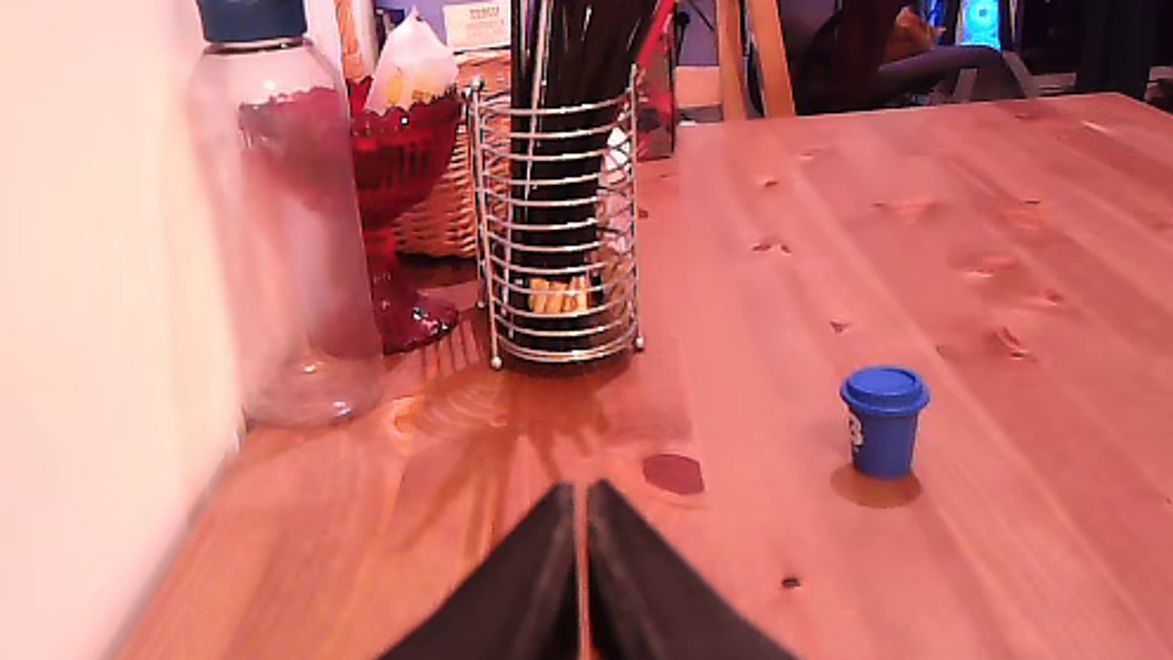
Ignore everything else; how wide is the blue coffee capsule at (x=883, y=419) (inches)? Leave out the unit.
1.2
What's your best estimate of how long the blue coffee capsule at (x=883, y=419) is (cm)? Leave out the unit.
5.5
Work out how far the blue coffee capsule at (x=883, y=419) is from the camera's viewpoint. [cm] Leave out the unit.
48.9
